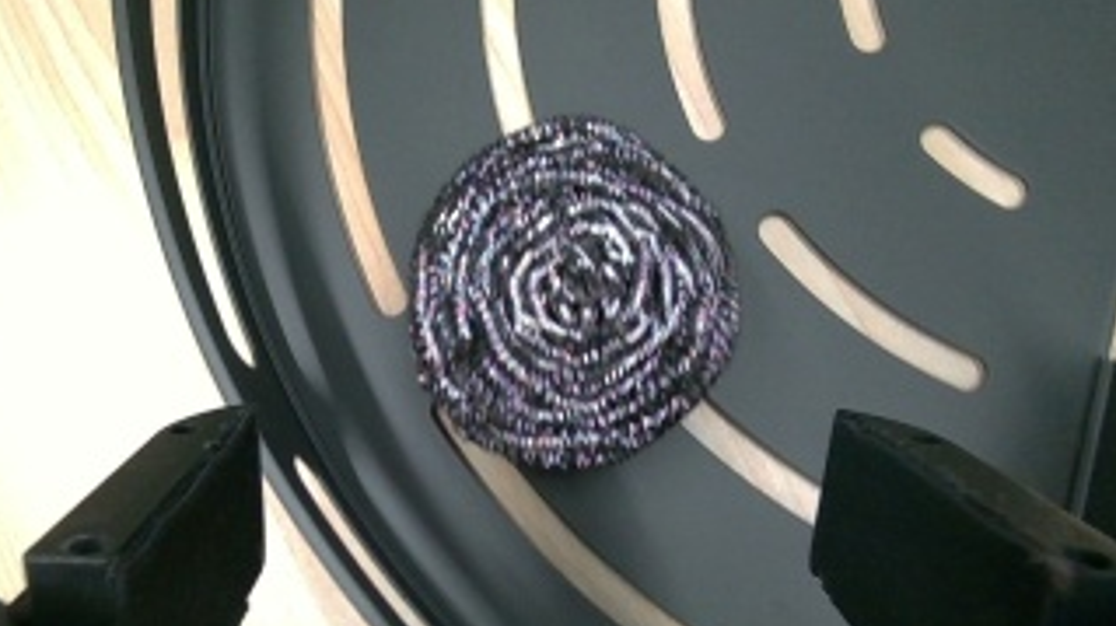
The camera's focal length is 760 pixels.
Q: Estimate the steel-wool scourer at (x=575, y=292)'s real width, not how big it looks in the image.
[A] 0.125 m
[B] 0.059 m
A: B
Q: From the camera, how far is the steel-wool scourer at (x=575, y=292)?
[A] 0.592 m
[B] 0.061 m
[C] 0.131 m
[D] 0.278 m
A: C
